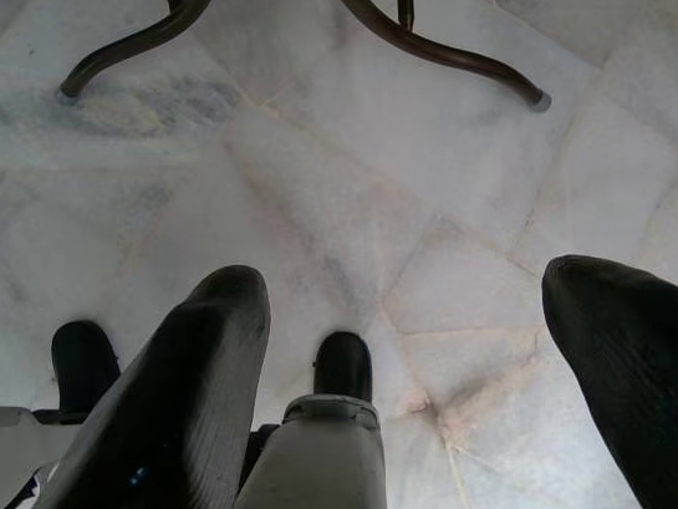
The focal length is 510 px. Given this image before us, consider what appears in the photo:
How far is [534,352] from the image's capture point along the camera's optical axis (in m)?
0.627

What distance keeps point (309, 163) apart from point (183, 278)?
0.217 meters

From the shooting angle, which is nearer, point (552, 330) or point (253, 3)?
point (552, 330)

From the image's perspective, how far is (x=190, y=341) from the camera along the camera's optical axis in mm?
71

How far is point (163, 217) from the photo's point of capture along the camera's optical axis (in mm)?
650

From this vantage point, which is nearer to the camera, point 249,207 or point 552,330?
point 552,330

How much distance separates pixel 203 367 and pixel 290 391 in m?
0.583

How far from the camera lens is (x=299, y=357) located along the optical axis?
24.86 inches

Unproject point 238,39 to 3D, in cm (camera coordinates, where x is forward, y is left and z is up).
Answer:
(66.8, 13.4, 28.9)

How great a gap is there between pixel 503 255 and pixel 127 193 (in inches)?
19.39

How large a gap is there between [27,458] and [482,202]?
547 mm

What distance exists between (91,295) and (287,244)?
0.256 metres

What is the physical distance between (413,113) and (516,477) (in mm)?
479

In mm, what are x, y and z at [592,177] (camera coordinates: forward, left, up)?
(650, -338, 103)

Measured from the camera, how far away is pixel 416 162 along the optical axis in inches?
25.67

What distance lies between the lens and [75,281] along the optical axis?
645mm

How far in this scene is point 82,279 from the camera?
0.645 m

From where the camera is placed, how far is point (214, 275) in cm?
9.9

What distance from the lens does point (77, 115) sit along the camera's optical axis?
26.20 inches

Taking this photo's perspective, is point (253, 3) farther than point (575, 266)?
Yes

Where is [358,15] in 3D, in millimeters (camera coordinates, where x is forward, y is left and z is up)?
(477, -20, 231)
